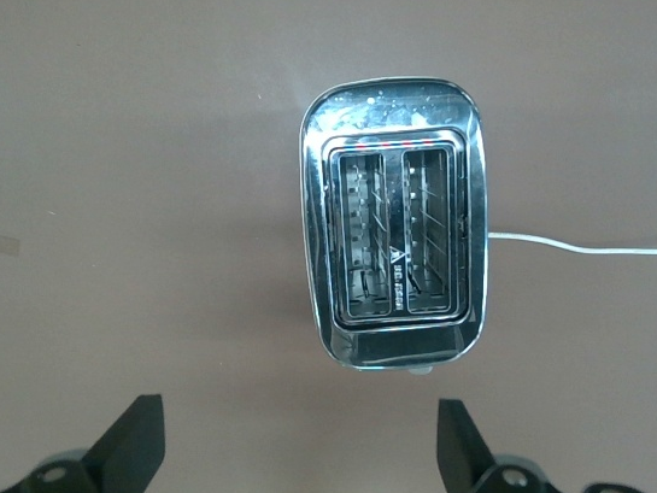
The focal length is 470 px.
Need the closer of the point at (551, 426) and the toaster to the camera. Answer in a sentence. Comparing the point at (551, 426) and the toaster, the smaller distance from the camera belongs to the toaster.
